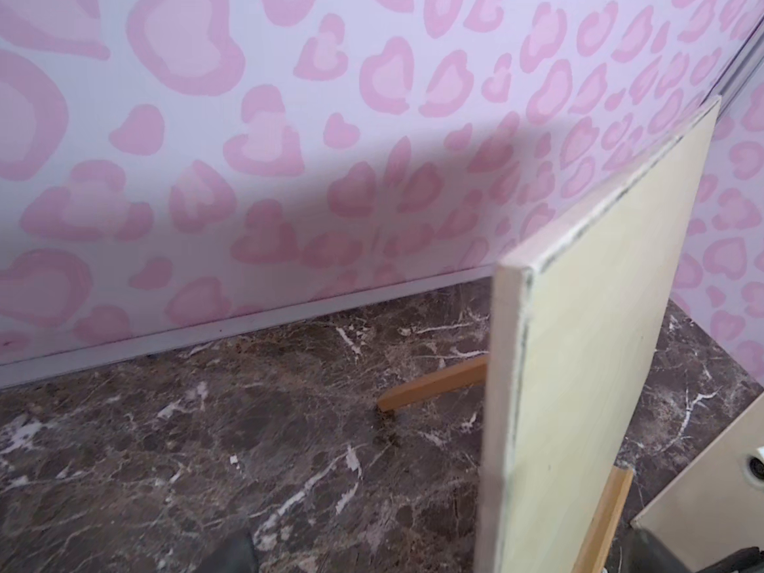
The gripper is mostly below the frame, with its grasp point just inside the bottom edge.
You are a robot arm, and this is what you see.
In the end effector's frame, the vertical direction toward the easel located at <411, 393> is down.
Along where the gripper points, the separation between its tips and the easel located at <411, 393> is 0.257 m.
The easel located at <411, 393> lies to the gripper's left.
